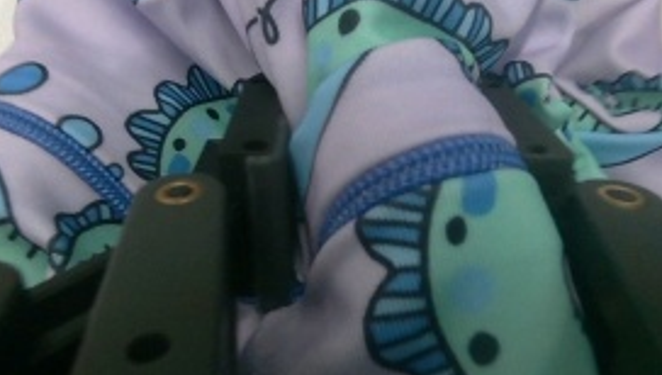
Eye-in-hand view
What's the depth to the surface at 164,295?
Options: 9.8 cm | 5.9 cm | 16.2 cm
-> 5.9 cm
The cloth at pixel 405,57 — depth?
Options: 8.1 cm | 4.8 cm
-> 8.1 cm
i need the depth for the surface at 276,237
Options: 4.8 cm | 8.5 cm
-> 8.5 cm
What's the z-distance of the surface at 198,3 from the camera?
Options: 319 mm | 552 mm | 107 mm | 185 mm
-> 107 mm
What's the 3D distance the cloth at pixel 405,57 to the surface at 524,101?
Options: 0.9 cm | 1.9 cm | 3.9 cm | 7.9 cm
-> 3.9 cm
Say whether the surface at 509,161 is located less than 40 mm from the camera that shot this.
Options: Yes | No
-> No
